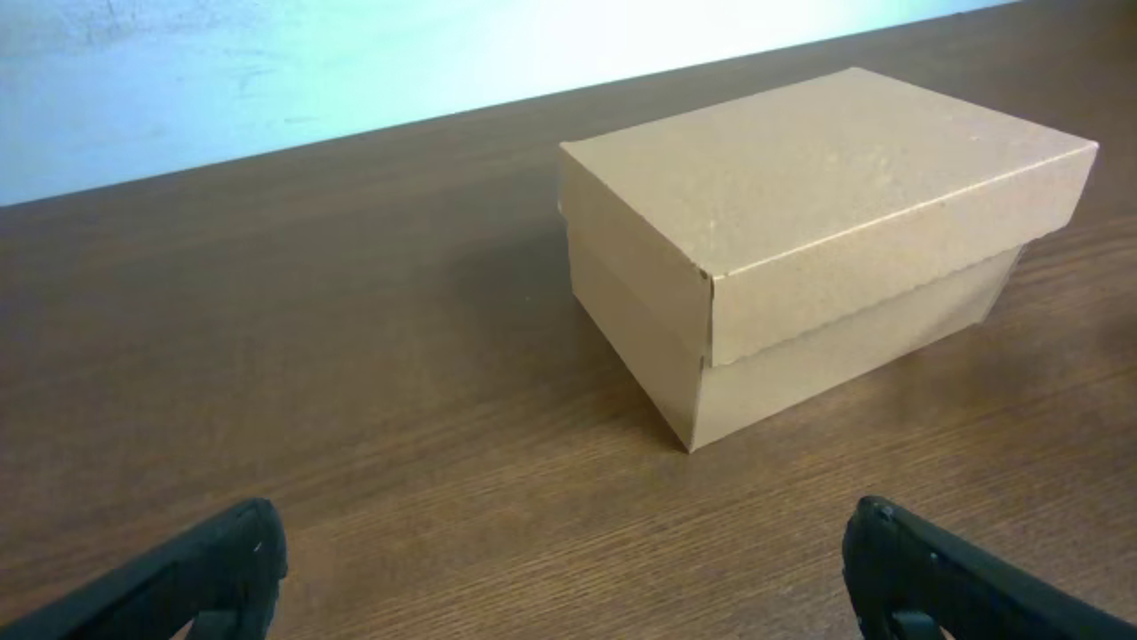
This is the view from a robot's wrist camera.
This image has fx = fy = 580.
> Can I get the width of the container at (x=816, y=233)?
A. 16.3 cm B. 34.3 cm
A. 16.3 cm
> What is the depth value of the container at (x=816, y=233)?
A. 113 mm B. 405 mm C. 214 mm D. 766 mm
C. 214 mm
